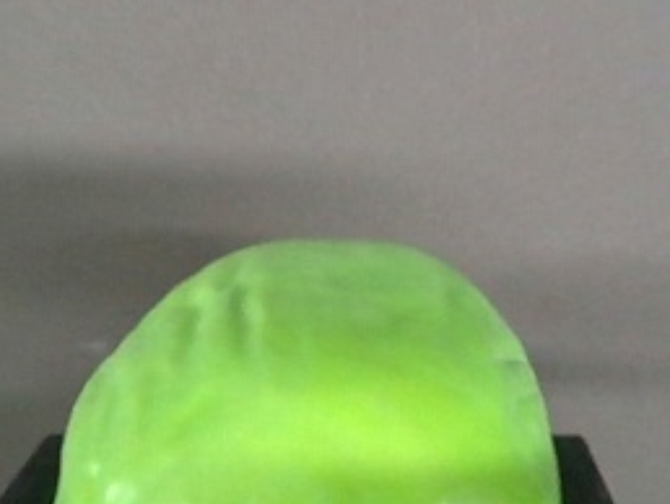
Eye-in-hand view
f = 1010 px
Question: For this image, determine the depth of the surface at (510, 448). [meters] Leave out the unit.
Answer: 0.13

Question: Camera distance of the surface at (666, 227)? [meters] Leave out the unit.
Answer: 0.25

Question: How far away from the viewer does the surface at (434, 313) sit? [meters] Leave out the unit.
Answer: 0.14

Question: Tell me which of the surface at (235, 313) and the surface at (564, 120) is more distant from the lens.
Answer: surface at (564, 120)

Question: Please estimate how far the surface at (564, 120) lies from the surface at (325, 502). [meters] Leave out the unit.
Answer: 0.15

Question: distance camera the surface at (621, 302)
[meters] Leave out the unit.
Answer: 0.25

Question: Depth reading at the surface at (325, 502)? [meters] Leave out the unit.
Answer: 0.12

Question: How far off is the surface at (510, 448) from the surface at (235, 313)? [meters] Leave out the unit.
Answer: 0.04

